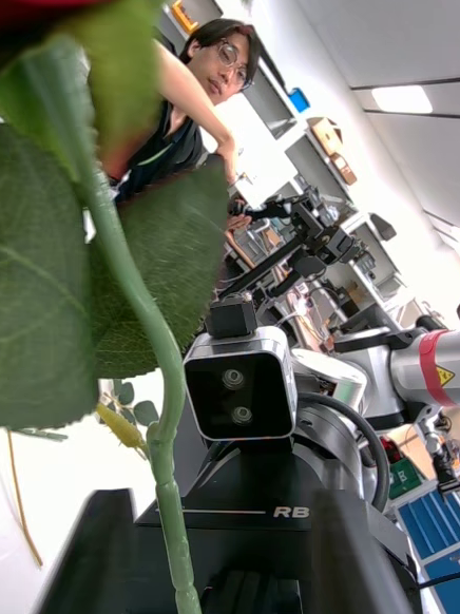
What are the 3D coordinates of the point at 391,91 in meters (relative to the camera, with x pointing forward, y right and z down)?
(4.431, 1.764, -2.357)

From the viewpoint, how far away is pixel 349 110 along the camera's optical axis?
517.6 centimetres

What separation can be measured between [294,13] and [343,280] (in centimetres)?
329.6

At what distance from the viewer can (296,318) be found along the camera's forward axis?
303.4 cm

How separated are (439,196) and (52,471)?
576.2cm

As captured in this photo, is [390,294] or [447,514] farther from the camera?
[390,294]

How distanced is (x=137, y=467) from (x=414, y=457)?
5221 millimetres

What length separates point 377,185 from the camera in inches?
221.07

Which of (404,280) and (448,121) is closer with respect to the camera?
(448,121)

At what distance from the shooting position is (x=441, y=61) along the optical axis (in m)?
3.469

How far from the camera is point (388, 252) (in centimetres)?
592.9

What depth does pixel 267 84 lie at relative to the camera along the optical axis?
4.672m

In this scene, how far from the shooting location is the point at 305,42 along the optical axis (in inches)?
189.54

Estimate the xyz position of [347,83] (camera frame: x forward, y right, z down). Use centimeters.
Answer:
(523.4, 151.4, -288.1)

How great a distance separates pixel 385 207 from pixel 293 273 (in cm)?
532.6

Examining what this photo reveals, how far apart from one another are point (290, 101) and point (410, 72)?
1330 millimetres

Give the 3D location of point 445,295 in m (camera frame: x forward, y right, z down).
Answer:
(6.235, 3.245, -0.170)

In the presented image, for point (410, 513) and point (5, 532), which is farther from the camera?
point (410, 513)

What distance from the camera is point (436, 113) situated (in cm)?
407.2

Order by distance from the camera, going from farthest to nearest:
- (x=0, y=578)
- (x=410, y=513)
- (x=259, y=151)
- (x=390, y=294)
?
1. (x=390, y=294)
2. (x=410, y=513)
3. (x=259, y=151)
4. (x=0, y=578)

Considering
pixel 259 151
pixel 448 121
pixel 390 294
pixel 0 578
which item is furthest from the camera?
pixel 390 294

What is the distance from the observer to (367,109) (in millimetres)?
5240

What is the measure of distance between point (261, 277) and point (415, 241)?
551.4 centimetres
